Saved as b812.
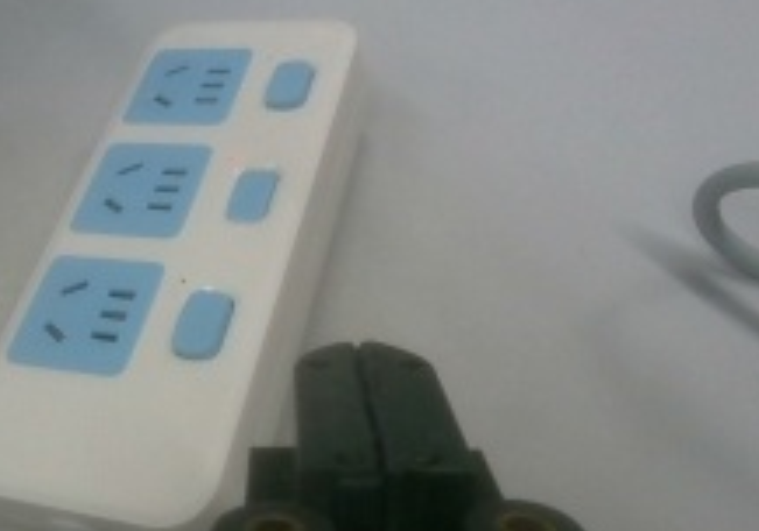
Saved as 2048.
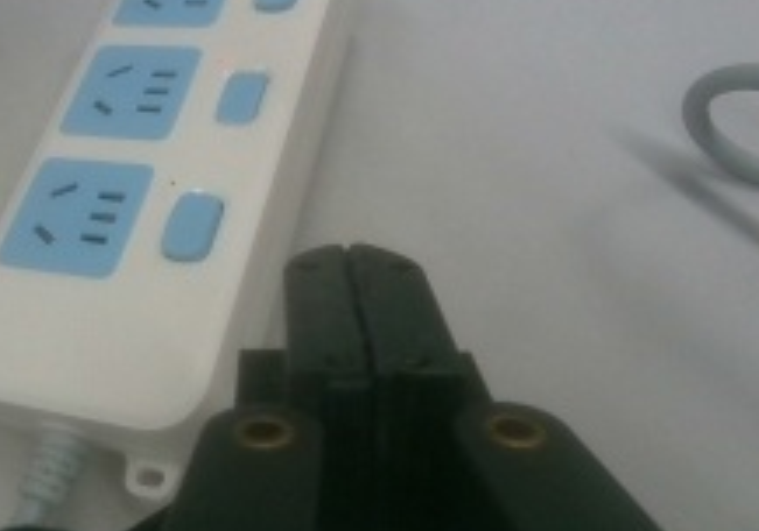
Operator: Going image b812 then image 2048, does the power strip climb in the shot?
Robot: yes
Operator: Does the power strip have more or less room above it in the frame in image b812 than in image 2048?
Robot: more
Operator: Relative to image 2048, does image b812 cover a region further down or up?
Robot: up
